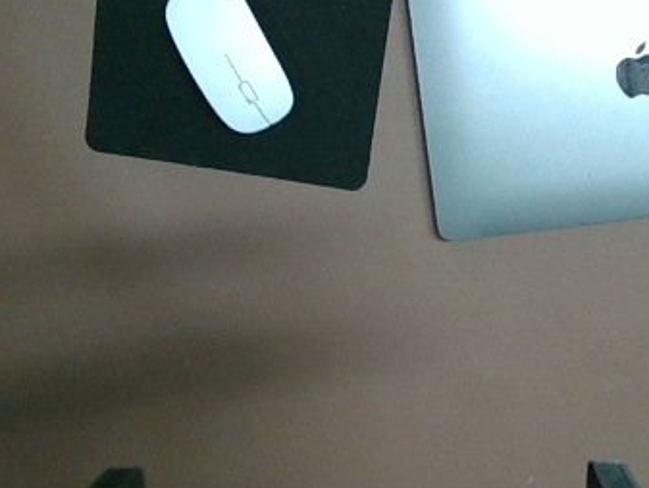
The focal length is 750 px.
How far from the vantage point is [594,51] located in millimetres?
495

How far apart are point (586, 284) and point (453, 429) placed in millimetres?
152

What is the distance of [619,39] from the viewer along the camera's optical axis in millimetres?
491

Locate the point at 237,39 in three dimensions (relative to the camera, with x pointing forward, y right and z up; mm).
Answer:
(515, -58, 140)

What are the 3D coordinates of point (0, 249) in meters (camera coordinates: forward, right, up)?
(0.594, -0.240, -0.003)

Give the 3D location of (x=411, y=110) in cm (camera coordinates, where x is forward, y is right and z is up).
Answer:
(52.8, 6.3, 9.5)

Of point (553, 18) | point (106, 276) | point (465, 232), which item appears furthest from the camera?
point (106, 276)

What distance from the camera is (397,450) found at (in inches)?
23.17

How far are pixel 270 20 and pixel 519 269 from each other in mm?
254

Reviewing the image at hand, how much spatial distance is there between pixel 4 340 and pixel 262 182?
0.24 metres

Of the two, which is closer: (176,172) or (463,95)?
(463,95)

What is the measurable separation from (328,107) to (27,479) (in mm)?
382

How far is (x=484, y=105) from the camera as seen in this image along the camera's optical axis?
514mm

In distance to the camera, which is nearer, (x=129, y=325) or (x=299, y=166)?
(x=299, y=166)

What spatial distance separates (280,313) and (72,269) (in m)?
0.16

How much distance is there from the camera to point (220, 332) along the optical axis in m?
0.59

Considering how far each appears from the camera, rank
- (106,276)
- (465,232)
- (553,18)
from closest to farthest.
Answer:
(553,18), (465,232), (106,276)

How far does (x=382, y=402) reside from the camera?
581 mm

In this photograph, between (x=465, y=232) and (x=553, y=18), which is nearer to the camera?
(x=553, y=18)

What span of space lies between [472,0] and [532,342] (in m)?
0.25

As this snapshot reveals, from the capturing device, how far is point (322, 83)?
0.53m

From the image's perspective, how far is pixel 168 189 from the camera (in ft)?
1.86

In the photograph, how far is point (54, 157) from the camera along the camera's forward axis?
0.57 m
